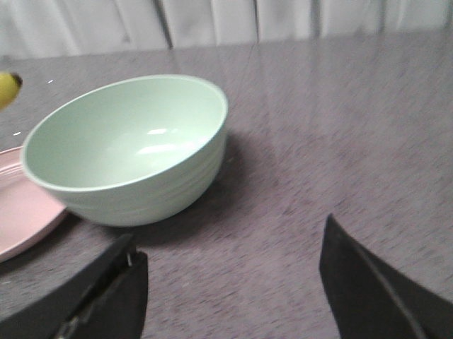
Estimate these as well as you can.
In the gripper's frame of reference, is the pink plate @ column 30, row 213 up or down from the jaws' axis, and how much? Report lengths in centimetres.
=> 12.4 centimetres down.
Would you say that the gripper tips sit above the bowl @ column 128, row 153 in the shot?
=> No.
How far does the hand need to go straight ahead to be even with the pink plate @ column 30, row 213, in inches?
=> 9.9 inches.
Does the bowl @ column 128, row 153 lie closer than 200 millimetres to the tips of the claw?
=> No.
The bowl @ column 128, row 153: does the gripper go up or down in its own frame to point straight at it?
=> Down.
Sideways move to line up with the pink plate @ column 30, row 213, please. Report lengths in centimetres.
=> 22.4 centimetres to the left.
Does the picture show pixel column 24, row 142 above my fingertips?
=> Yes.
